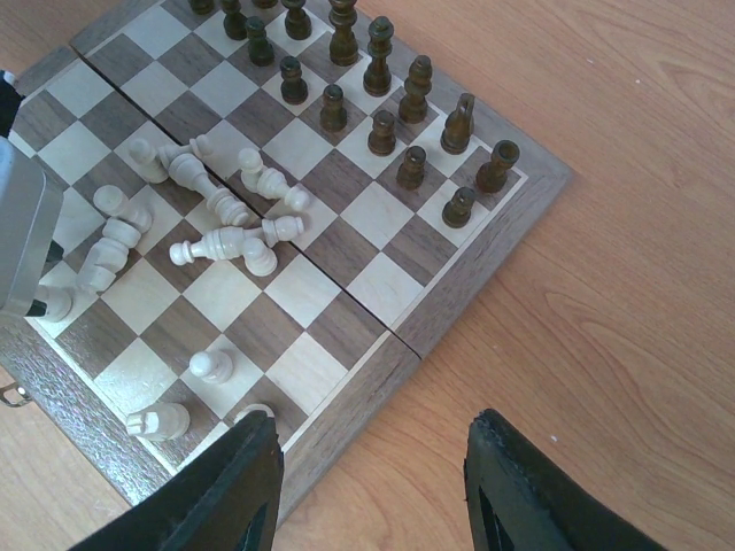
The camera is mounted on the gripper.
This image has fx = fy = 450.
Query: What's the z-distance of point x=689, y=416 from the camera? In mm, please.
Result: 249 millimeters from the camera.
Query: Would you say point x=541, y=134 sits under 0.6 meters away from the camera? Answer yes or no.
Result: Yes
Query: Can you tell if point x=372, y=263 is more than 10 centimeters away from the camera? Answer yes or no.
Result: Yes
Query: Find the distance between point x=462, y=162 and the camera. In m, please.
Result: I'd say 0.261 meters.
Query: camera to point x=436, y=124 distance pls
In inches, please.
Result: I'd say 10.5 inches.
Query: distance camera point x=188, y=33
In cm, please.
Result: Its depth is about 27.9 centimeters.
